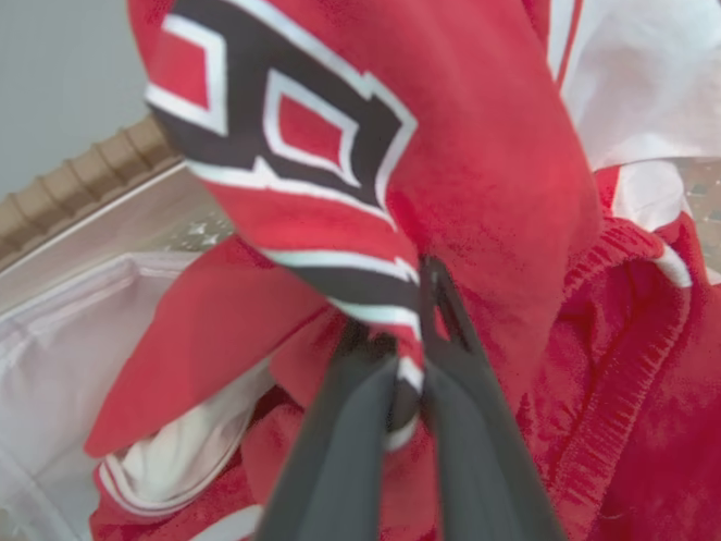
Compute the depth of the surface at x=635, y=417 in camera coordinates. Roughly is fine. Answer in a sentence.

The camera sees the surface at x=635, y=417 at a depth of 159 millimeters.

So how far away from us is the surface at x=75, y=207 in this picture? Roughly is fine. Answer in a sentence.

The z-distance from the camera to the surface at x=75, y=207 is 130 millimeters.

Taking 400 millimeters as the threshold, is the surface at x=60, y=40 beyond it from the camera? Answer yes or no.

No.

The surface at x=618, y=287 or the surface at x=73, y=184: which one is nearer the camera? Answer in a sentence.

Out of the surface at x=618, y=287 and the surface at x=73, y=184, closest to the camera is the surface at x=73, y=184.

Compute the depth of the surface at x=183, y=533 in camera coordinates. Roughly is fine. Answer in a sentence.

The distance from the camera to the surface at x=183, y=533 comes out to 144 millimeters.

